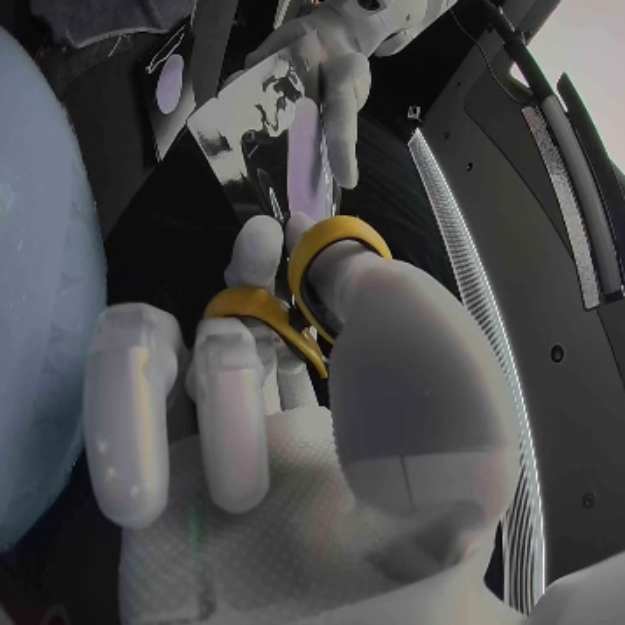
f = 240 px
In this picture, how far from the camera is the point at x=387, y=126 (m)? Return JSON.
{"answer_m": 2.35}
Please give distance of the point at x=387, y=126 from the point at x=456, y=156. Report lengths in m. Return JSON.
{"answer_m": 0.96}
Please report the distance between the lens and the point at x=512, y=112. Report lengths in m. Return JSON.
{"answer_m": 1.15}
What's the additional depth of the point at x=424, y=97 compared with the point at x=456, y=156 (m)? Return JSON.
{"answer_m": 0.33}
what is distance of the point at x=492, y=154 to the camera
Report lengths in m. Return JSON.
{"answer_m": 1.35}
